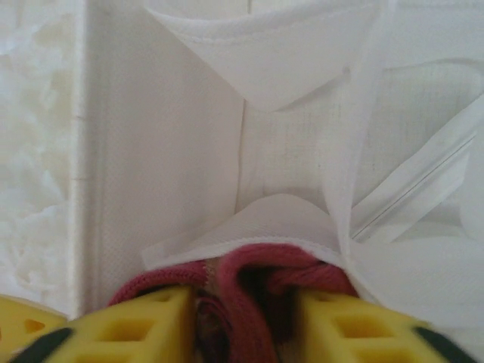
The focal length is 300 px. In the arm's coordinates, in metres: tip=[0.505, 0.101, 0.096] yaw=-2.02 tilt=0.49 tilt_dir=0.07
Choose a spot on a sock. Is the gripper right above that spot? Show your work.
Sock: at (253, 291)
Going straight down, the gripper lands at: (244, 297)
Offset right in the picture: about 0.005 m
Offset up in the picture: about 0.004 m
Picture right, in the arm's axes = (cos(yaw), sin(yaw)) = (cos(-2.02), sin(-2.02)) = (-0.434, -0.901)
Picture up, in the arm's axes = (-sin(yaw), cos(yaw)) = (0.901, -0.434)
Move = offset right * picture right + offset up * picture up = 0.005 * (-0.434, -0.901) + 0.004 * (0.901, -0.434) = (0.001, -0.006) m
Goal = tip + move = (0.505, 0.101) + (0.001, -0.006) = (0.506, 0.095) m
Length of the move = sqrt(0.001^2 + (-0.006)^2) = 0.006 m
Lined up (within 0.02 m)? 0.006 < 0.02, so yes
